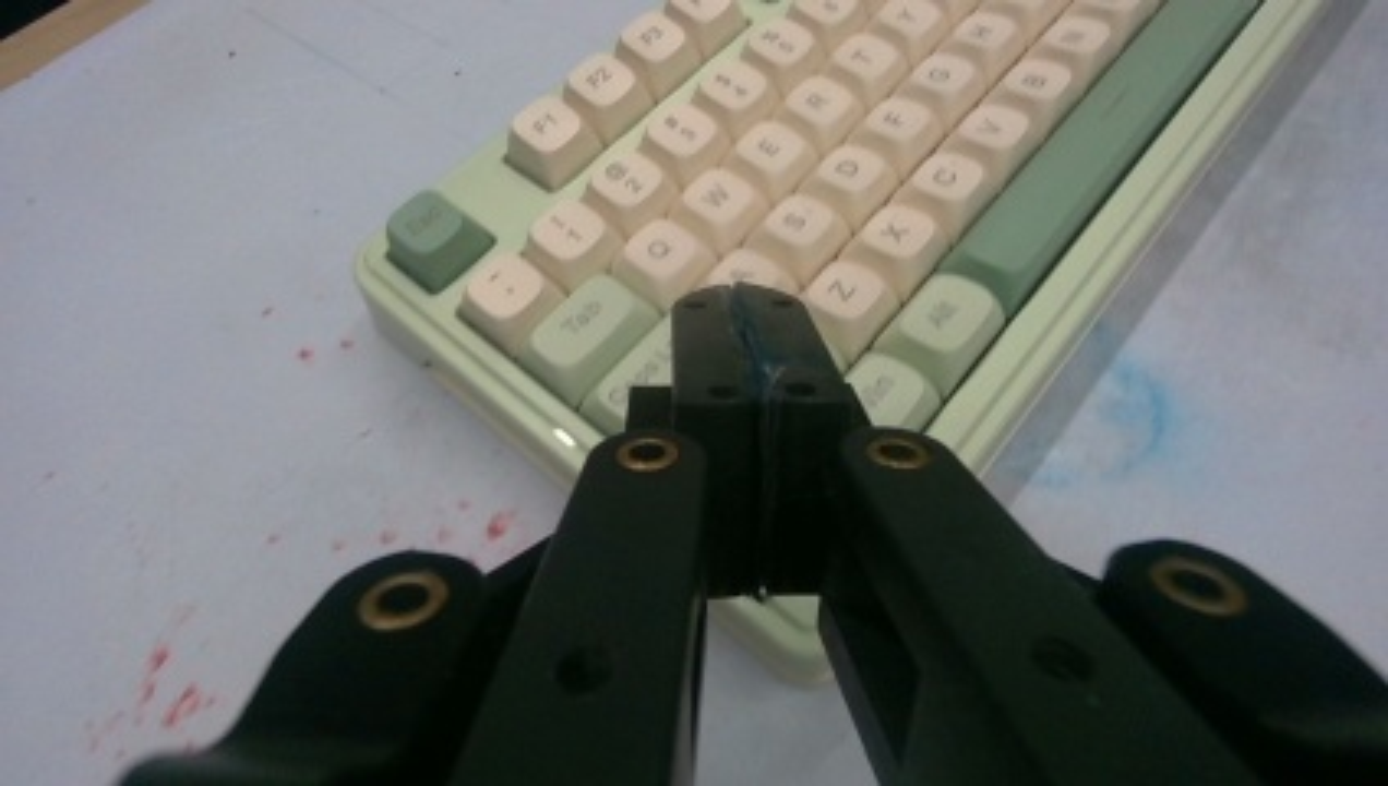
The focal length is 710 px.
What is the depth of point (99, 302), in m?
0.218
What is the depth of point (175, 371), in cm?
19.9
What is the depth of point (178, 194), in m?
0.240
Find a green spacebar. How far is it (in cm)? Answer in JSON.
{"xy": [1009, 250], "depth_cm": 14.5}
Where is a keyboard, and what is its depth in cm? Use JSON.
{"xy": [921, 162], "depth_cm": 16.4}
